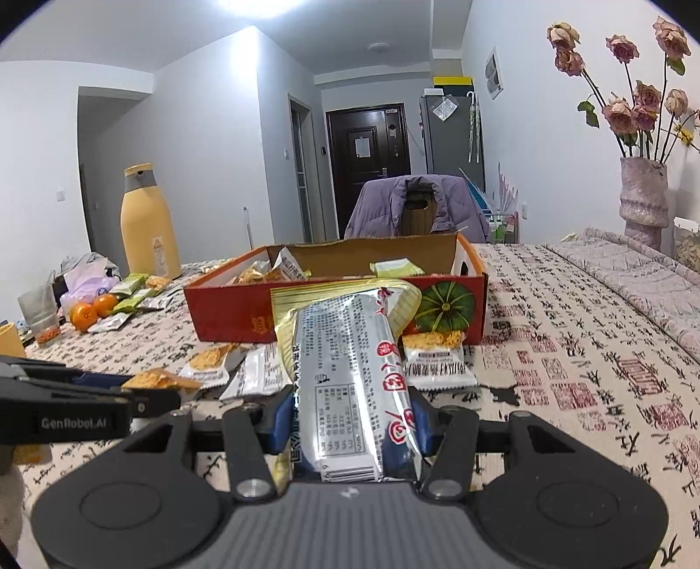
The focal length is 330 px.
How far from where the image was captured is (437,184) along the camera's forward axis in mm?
1169

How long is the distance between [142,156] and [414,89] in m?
3.706

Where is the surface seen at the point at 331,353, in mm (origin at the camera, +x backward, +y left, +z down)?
(-146, 9, 17)

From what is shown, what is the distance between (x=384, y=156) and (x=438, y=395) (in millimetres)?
4825

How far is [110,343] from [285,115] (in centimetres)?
346.6

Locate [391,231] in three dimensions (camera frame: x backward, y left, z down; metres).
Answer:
(-1.272, -0.160, -0.341)

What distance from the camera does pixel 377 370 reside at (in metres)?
0.131

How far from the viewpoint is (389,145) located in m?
4.312

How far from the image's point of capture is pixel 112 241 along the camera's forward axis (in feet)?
10.543

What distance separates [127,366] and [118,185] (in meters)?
3.950

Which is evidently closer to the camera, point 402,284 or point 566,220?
point 402,284

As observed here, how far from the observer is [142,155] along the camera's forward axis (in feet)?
8.960

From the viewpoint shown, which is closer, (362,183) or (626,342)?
(626,342)

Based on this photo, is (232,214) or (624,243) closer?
(624,243)

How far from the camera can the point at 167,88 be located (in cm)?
240.4

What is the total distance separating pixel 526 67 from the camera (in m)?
1.141

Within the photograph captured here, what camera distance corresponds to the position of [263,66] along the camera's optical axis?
2385 millimetres

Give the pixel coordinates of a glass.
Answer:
(40, 315)
